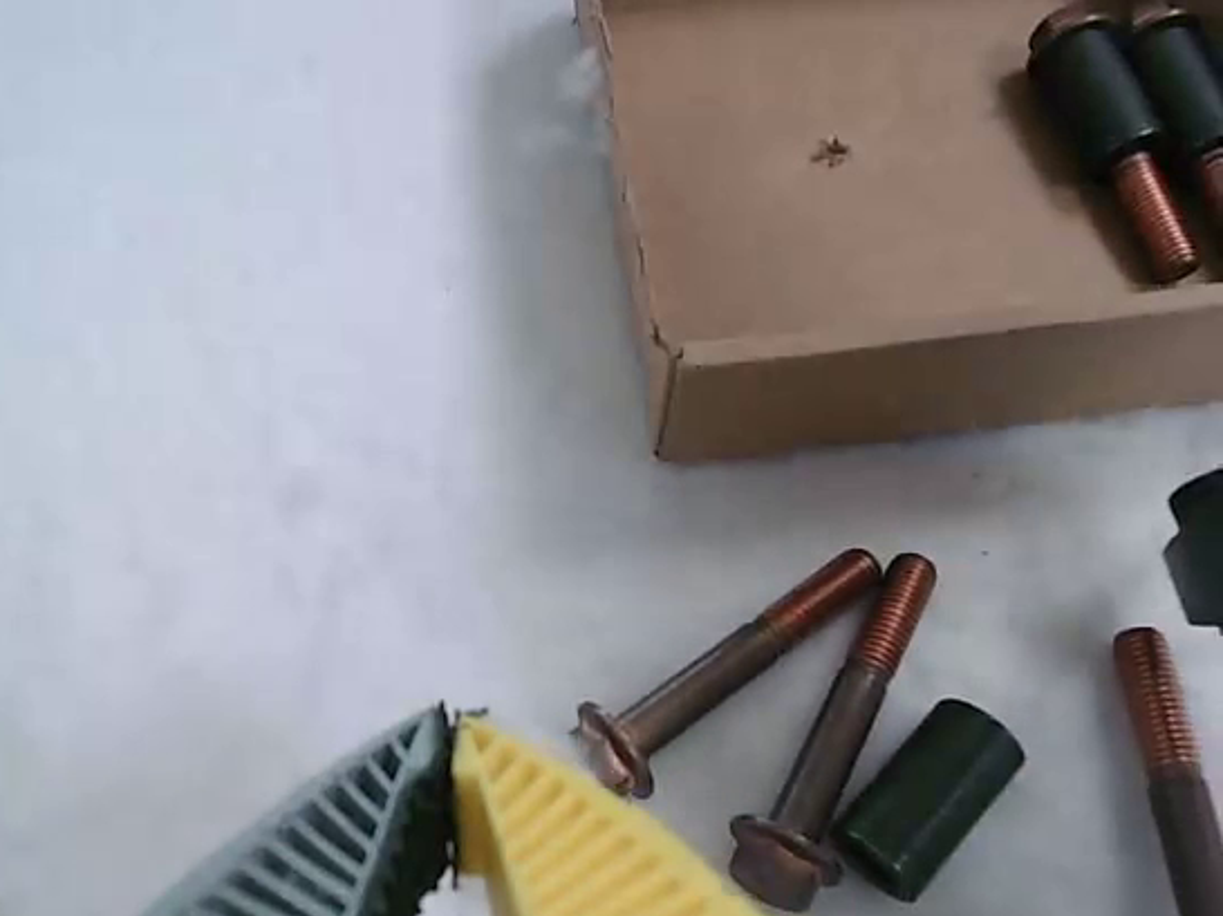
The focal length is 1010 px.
> What would the loose sleeve at [932, 798] measure tip to tip? [centimetres] A rough figure will do. Leave out the unit.
4
> If you measured straight from the bolt at [731, 668] to the loose sleeve at [932, 798] with a ruler, what would you get? [centimetres] A rough figure will do. Leave out the unit.
4
